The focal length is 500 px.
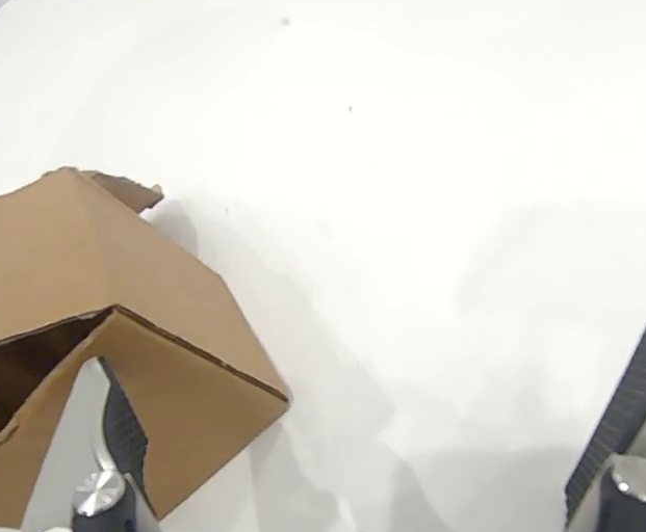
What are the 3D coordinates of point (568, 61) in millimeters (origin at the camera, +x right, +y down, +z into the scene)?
(102, -82, 210)

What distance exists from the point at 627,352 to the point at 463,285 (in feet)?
0.182

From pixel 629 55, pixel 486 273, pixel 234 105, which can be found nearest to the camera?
pixel 486 273

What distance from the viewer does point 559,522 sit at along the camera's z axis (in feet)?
0.403

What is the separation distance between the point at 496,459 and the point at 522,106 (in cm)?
14.2

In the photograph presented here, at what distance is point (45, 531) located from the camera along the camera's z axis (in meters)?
0.074

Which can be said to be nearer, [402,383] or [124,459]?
[124,459]

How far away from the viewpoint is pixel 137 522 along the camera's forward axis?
7.6cm

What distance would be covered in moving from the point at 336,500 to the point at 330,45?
0.792 ft

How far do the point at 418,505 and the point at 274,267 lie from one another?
117mm

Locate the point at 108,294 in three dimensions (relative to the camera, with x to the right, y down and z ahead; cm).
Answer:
(-5.3, 0.8, 13.0)

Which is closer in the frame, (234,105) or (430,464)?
(430,464)

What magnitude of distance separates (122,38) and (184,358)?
37.7cm

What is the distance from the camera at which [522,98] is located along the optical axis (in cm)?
21.0

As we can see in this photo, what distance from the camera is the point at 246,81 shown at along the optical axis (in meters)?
0.313

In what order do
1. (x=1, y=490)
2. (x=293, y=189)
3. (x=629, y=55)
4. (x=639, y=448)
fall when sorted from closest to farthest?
(x=639, y=448)
(x=1, y=490)
(x=629, y=55)
(x=293, y=189)

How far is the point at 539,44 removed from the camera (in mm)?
223

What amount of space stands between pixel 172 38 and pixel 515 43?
0.848ft

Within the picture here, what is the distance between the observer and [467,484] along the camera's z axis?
138 mm

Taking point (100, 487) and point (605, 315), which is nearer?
point (100, 487)

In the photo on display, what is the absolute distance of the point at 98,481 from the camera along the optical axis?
80 mm

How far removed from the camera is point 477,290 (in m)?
0.172

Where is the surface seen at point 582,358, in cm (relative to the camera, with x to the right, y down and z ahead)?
(7.9, 2.8, 14.4)
